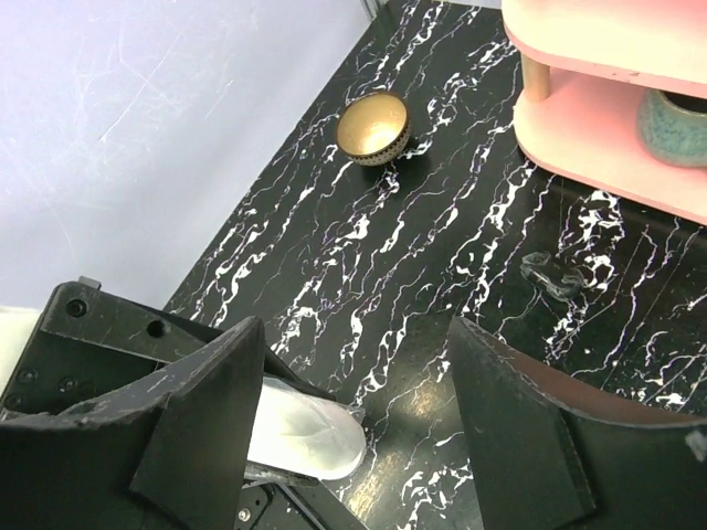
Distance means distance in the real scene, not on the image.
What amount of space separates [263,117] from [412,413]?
1.780 ft

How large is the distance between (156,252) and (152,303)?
0.099 m

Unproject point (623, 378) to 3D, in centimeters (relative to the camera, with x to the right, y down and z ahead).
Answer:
(26.4, 10.8, 42.6)

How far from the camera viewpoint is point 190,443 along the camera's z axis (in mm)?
86

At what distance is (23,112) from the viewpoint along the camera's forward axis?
0.507m

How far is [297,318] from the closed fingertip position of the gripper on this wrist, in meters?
0.465

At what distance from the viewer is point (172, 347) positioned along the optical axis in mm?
183

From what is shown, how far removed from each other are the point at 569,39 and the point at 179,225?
0.609 m

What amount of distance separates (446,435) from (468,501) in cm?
6.7

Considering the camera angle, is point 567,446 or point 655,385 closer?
point 567,446

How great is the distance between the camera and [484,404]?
10.6 centimetres

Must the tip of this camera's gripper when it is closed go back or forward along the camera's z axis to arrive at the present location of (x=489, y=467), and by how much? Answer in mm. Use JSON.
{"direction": "back", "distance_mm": 46}

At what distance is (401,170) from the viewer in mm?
627

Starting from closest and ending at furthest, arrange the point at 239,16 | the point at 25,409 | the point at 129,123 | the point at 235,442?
the point at 235,442
the point at 25,409
the point at 129,123
the point at 239,16

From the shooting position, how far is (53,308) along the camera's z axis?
17.4 cm

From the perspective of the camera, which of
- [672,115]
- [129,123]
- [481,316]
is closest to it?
[672,115]

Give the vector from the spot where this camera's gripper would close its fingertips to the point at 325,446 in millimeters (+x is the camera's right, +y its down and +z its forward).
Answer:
(-10, 45, 7)

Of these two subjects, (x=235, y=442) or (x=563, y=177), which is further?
(x=563, y=177)

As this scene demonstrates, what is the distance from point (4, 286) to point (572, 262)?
0.724m

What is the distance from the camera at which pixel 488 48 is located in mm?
647

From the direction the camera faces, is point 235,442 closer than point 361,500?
Yes

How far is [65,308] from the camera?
0.574 ft

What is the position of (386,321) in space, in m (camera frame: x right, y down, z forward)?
(0.036, 0.066, 0.550)

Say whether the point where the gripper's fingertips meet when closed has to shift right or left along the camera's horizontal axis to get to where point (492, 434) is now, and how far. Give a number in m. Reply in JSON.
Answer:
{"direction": "right", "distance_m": 0.033}

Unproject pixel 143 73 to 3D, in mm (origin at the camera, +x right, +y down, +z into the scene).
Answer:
(-291, -266, 580)

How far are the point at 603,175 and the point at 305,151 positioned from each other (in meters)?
0.443

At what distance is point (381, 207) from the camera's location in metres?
0.617
